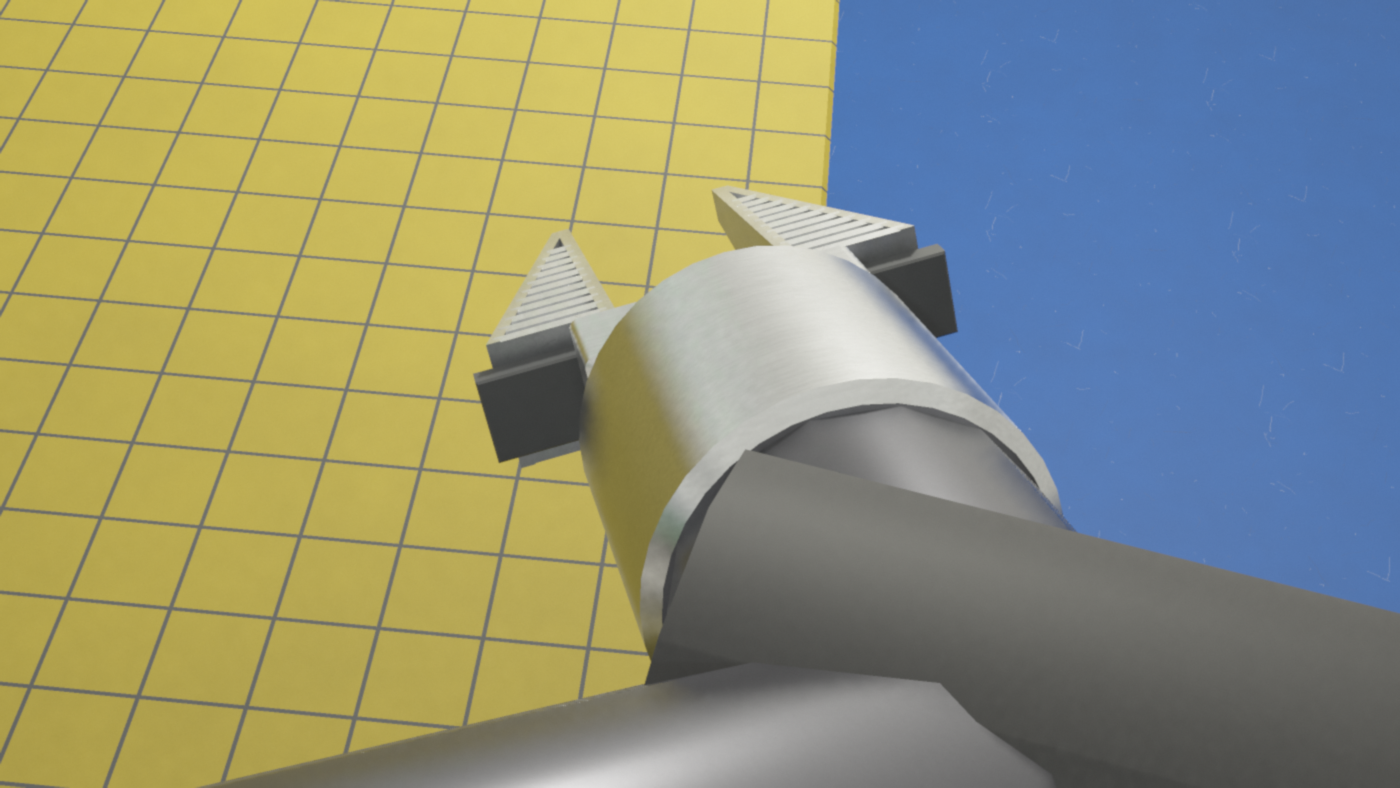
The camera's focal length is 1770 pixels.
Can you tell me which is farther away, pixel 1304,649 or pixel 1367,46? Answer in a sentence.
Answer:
It would be pixel 1367,46.
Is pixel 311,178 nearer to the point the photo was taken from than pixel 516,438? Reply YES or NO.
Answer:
NO
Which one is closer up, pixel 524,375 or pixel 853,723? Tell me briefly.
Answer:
Pixel 853,723.
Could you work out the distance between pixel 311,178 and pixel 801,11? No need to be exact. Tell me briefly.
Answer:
Around 0.20 m, point to point.
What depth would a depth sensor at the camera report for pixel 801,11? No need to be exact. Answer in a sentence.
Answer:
It's roughly 0.68 m from the lens.
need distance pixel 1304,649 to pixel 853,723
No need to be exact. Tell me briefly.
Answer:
~0.06 m
